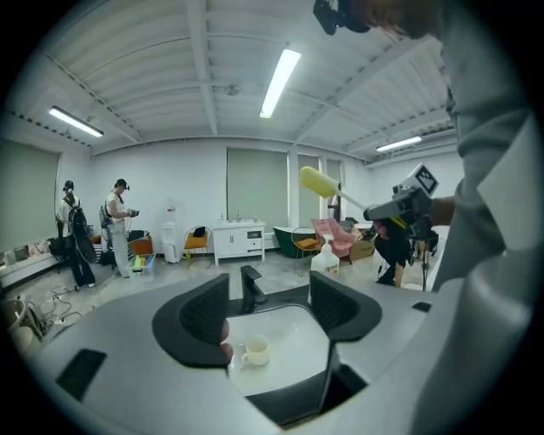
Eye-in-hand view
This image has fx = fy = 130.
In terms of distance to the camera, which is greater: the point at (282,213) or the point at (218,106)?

the point at (282,213)

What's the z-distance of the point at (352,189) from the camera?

~3.68 m

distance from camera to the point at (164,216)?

~2.17 m

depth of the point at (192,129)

~2.20 m

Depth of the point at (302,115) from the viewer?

~2.10 m

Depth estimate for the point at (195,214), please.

~2.55 m

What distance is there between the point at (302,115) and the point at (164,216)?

~3.41 m

